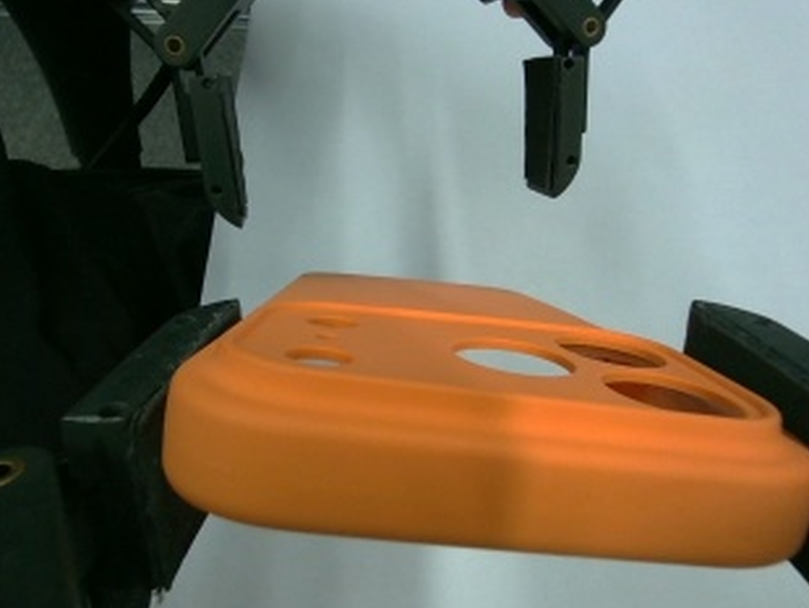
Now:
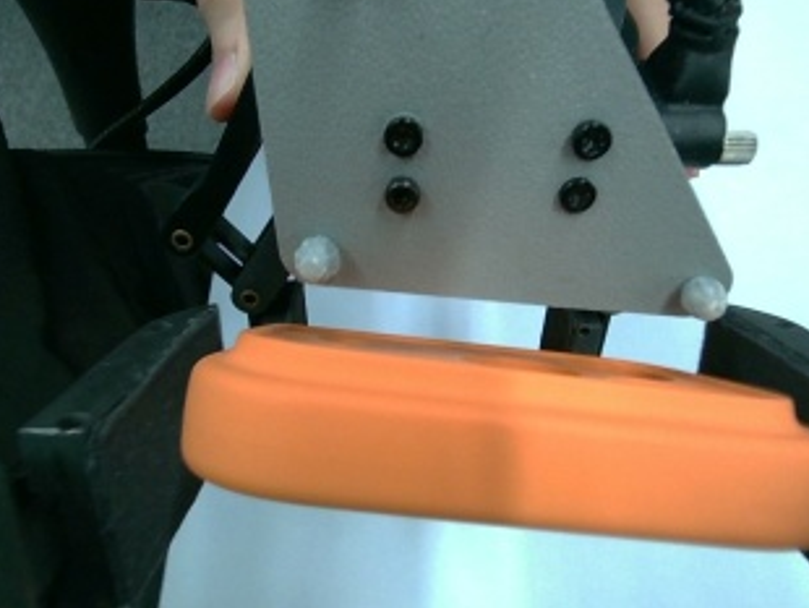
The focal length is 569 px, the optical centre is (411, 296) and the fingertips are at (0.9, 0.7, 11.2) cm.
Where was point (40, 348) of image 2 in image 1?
[36, 336]
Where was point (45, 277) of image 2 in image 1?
[42, 273]
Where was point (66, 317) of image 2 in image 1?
[61, 308]
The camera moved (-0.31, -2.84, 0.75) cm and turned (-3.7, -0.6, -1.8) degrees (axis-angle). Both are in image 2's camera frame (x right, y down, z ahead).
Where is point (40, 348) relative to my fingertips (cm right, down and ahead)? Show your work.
In image 1: (36, 336)
Lens distortion: small
Corrected for the turn = (36, 336) rotated by (3.7, 0.6, 1.8) degrees = (45, 287)
Shift in y = 287 - 348 = -61 px
Pixels from centre = 287 - 296 = -9 px
Depth = (focal length * move down - pixels from centre * move ahead) / shift = (569 * (-2.84) - (-9) * 0.75) / (-61) = (-1615.96 - (-6.75)) / (-61) = -1609.21 / (-61) = 26.4 cm
Right of the camera ~ -17.4 cm
Down from the camera ~ 2.4 cm
From the fingertips = (right, down, depth) - fingertips = (-17.4, 2.4, 26.4) - (0.9, 0.7, 11.2) = (-18.3, 1.7, 15.2) cm
If I closed now, would that point be between the fingertips? no
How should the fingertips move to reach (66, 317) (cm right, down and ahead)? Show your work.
In image 1: (61, 308)
Lens distortion: small
Corrected for the turn = (61, 308) rotated by (3.7, 0.6, 1.8) degrees = (69, 260)
Shift in y = 260 - 317 = -57 px
Pixels from centre = 260 - 296 = -36 px
Depth = (focal length * move down - pixels from centre * move ahead) / shift = (569 * (-2.84) - (-36) * 0.75) / (-57) = (-1615.96 - (-27)) / (-57) = -1588.96 / (-57) = 27.9 cm
Right of the camera ~ -17.1 cm
Down from the camera ~ 1.0 cm
From the fingertips = (right, down, depth) - fingertips = (-17.1, 1.0, 27.9) - (0.9, 0.7, 11.2) = (-18.0, 0.3, 16.7) cm
If I closed now, would that point be between the fingertips? no
